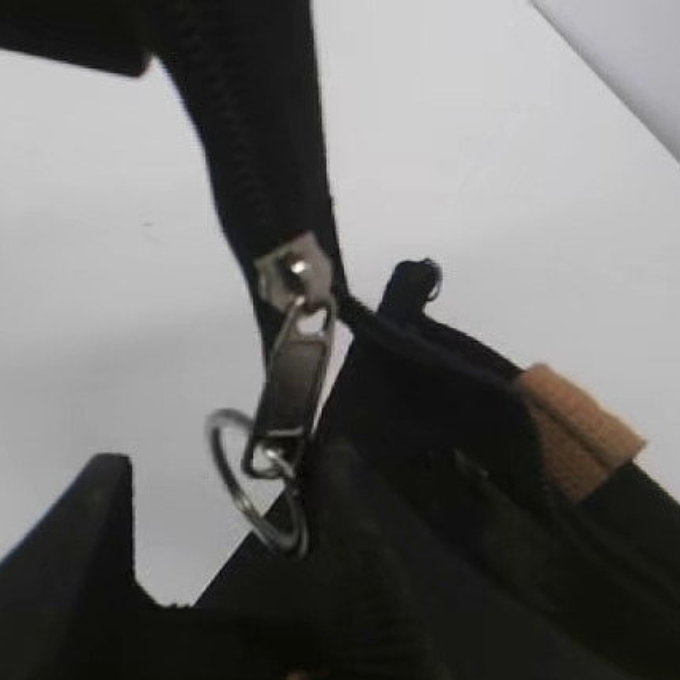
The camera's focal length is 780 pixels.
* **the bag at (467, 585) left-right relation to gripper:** Right
